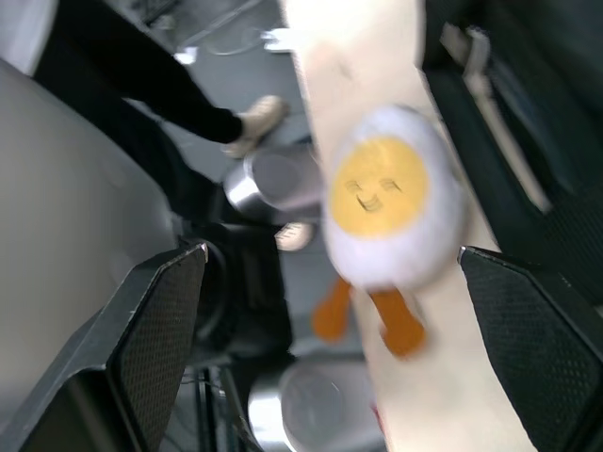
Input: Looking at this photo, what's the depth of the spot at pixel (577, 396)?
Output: 0.061 m
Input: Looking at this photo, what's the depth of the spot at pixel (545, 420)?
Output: 0.069 m
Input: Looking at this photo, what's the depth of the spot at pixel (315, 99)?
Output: 0.343 m
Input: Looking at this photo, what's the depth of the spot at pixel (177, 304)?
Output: 0.082 m
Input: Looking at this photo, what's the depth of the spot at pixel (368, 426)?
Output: 0.346 m
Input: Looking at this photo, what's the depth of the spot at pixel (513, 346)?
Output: 0.080 m
